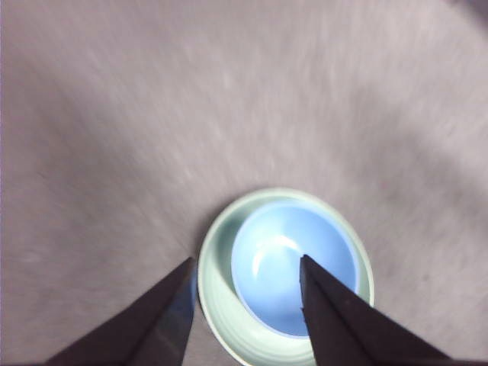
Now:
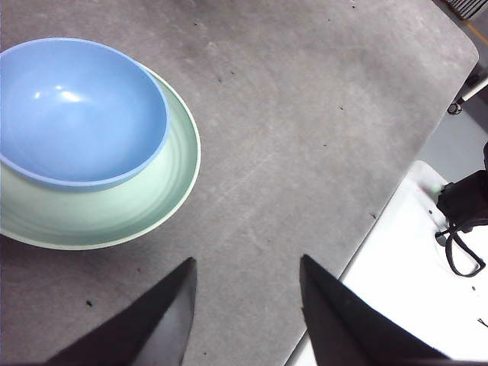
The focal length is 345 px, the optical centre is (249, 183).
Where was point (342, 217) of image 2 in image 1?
out of view
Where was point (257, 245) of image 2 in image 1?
out of view
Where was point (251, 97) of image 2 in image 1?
hidden
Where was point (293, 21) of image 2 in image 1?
[376, 167]
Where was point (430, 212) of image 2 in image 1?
out of view
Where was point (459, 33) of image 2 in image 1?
out of view
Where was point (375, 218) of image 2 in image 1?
out of view
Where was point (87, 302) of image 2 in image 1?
out of view
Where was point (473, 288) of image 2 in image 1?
out of view
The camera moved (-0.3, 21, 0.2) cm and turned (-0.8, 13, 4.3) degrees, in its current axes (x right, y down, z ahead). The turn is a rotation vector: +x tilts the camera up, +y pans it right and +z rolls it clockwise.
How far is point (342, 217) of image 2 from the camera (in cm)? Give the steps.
Match in image 1: out of view, so can't triangulate
Depth ~ 40.6 cm
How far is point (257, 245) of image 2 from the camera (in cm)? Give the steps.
Match in image 1: out of view, so can't triangulate
Depth ~ 34.5 cm
